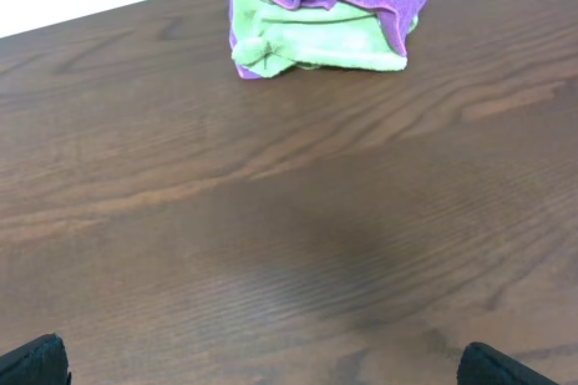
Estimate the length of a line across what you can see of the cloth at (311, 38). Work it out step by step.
Physical span ~ 16.3 cm
Edges: (231, 38), (384, 38)
Span in pixels = 384 - 231 = 153 px
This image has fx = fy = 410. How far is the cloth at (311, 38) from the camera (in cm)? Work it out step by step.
Distance from the camera = focal length * physical span / span in pixels = 410 * 16.3 / 153 = 43.7 cm
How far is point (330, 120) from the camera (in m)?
0.42
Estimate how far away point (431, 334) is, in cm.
30.7
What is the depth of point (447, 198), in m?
0.36
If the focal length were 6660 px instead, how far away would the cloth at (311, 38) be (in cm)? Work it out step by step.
Distance from the camera = focal length * physical span / span in pixels = 6660 * 16.3 / 153 = 709.5 cm
